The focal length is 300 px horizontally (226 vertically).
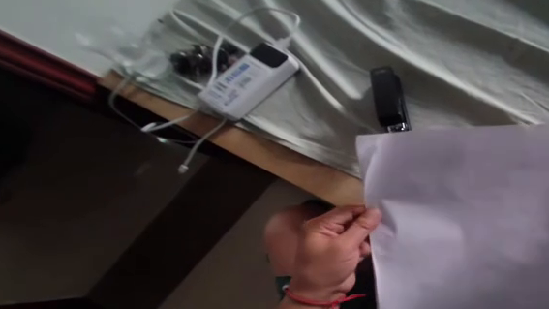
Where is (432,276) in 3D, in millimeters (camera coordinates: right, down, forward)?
(142, 159, 264)

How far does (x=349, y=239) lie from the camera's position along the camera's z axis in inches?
10.37

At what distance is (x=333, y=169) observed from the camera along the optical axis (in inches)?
16.99

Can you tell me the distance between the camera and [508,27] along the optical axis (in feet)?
1.268

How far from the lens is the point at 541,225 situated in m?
0.221

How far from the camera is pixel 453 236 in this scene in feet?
0.853

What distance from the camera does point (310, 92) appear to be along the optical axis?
50.7cm

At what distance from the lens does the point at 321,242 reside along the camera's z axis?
271 millimetres

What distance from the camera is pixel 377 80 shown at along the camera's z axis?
408 mm

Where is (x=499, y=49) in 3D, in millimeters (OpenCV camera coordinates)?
(275, -194, 377)

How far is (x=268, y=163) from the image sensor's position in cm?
50.1

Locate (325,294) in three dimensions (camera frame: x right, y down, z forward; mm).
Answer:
(30, 156, 255)
